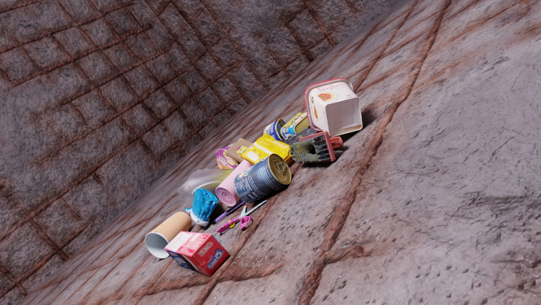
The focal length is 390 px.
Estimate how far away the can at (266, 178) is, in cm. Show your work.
Edge pixels: (236, 192), (288, 166)
Real span ≈ 13.0 cm
Apparent span = √((288 − 236)² + (192 − 166)²) = 58 px
Distance = focal length × real span / apparent span = 390 × 13.0 / 58 = 87.4 cm
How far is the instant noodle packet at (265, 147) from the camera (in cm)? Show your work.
Edge pixels: (237, 153), (290, 154)
Real span ≈ 13.6 cm
Apparent span = √((290 − 237)² + (154 − 153)²) = 53 px
Distance = focal length × real span / apparent span = 390 × 13.6 / 53 = 100.1 cm
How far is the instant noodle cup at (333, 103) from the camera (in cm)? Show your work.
Edge pixels: (328, 80), (338, 136)
Real span ≈ 12.7 cm
Apparent span = √((338 − 328)² + (136 − 80)²) = 57 px
Distance = focal length × real span / apparent span = 390 × 12.7 / 57 = 86.9 cm
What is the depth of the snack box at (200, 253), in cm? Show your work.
Edge pixels: (178, 233), (216, 269)
Real span ≈ 10.7 cm
Apparent span = √((216 − 178)² + (269 − 233)²) = 52 px
Distance = focal length × real span / apparent span = 390 × 10.7 / 52 = 80.2 cm
